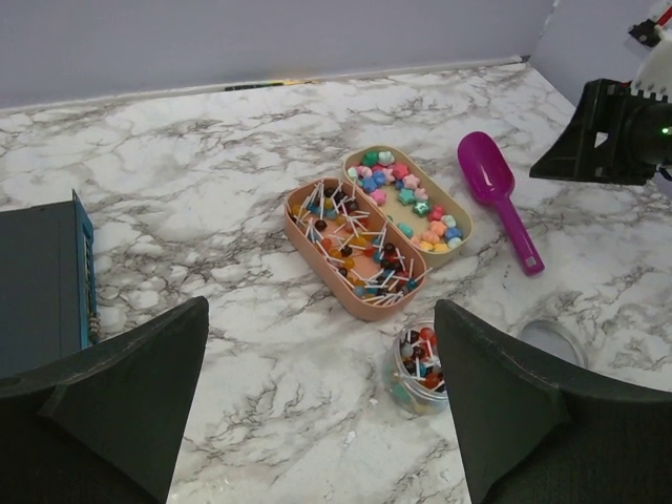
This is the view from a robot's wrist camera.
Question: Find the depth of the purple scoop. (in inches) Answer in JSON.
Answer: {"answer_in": 21.9}

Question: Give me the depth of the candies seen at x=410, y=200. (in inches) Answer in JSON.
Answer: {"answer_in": 22.1}

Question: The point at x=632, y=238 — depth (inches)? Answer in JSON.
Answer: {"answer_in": 24.2}

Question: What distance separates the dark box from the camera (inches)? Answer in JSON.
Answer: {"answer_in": 15.2}

